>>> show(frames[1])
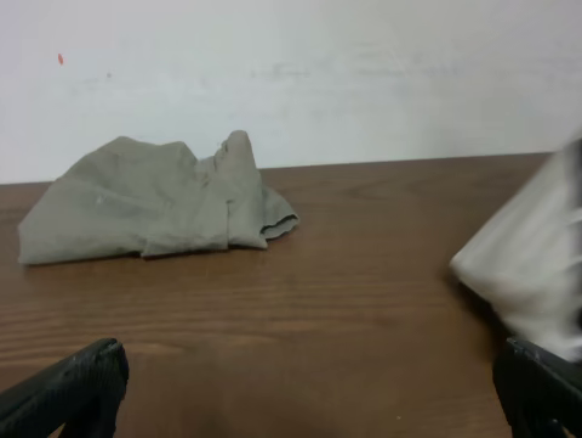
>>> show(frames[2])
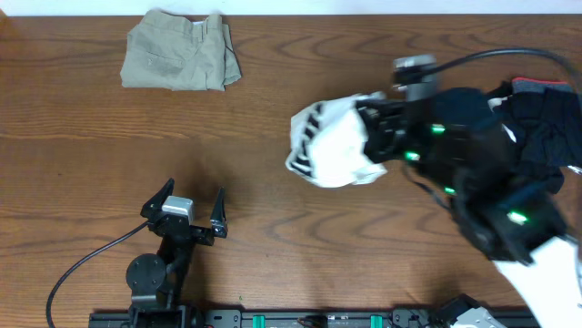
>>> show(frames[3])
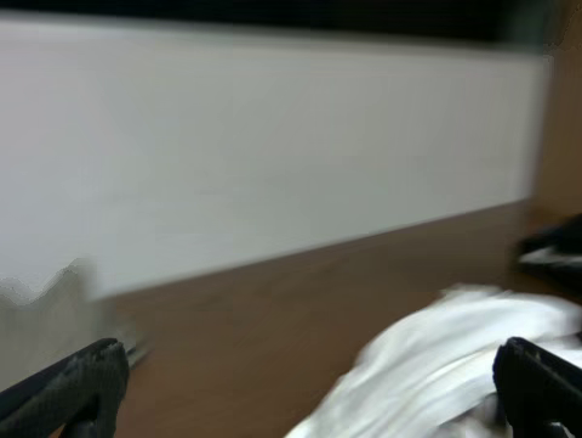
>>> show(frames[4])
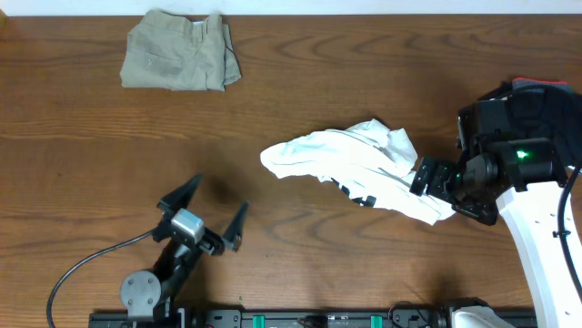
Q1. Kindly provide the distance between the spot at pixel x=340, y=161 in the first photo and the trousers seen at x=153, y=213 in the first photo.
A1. I'd say 31.8 centimetres.

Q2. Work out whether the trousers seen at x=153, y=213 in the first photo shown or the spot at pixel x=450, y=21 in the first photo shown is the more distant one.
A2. The more distant is the spot at pixel x=450, y=21 in the first photo shown.

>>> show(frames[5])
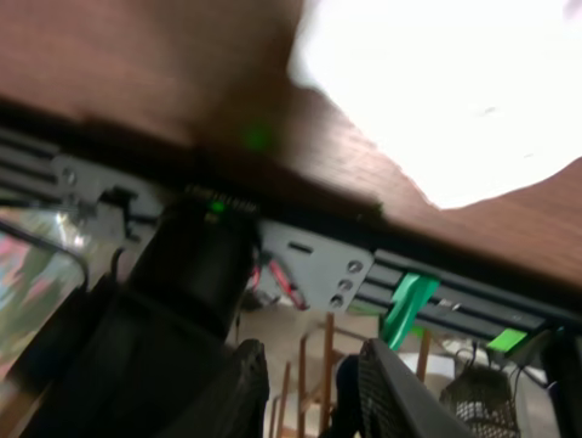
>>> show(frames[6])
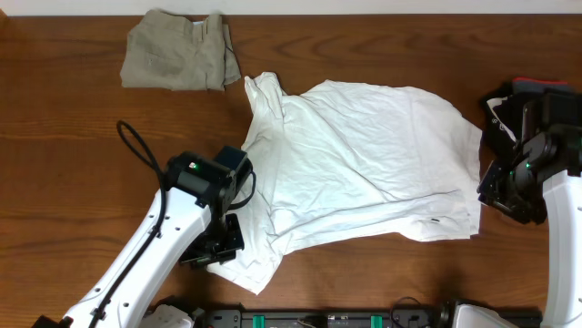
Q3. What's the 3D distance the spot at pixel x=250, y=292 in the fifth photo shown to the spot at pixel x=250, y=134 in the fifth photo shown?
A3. Straight line: 10.0 centimetres.

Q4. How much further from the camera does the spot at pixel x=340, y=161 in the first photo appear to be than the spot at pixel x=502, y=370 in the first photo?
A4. 54.5 centimetres farther.

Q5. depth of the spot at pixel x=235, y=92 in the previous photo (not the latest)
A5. It's 21.2 centimetres away.

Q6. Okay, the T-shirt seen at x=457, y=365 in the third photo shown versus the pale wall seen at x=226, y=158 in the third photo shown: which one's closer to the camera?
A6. The nearer one is the T-shirt.

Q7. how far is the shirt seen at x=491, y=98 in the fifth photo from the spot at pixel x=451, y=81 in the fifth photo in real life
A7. Looks like 2.1 centimetres.

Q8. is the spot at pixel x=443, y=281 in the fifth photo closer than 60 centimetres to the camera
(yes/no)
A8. Yes.

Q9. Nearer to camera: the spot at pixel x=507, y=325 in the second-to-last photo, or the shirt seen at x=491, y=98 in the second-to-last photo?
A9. I'd say the shirt seen at x=491, y=98 in the second-to-last photo.

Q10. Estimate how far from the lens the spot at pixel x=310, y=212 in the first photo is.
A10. About 50.4 centimetres from the camera.

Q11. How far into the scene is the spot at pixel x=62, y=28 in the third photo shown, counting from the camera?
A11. The camera is 50.4 centimetres from the spot at pixel x=62, y=28 in the third photo shown.

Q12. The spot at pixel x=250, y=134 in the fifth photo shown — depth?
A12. 22.8 centimetres.

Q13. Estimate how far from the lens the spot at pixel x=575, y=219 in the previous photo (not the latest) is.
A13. 21.5 centimetres from the camera.

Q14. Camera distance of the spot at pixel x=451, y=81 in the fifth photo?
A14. It's roughly 18.0 centimetres from the lens.

